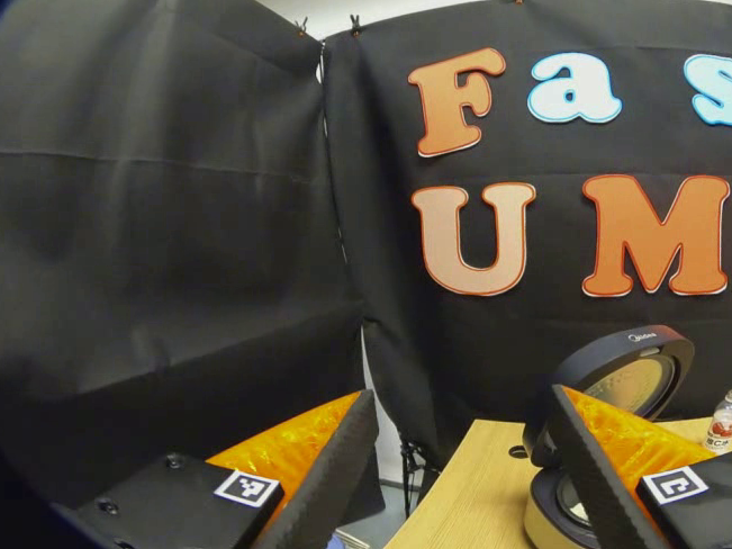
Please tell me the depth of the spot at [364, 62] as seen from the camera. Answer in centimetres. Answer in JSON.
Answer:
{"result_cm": 93.6}
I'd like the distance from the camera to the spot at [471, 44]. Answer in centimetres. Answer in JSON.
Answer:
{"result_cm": 75.7}
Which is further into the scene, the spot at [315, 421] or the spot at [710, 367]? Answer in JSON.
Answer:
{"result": "spot at [710, 367]"}
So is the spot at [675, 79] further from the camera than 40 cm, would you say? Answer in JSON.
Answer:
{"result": true}
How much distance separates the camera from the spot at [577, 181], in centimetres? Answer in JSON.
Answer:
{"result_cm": 67.5}
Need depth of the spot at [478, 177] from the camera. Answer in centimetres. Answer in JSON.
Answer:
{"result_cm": 80.8}
